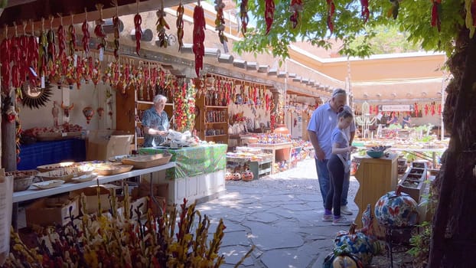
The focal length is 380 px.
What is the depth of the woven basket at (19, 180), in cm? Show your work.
Edge pixels: (5, 175), (36, 171)
Actual size: about 27.1 cm
Size in pixels = sqrt((36 - 5)^2 + (175 - 171)^2) = 31 px
Distance = focal length * actual size / size in pixels = 380 * 27.1 / 31 = 332.2 cm
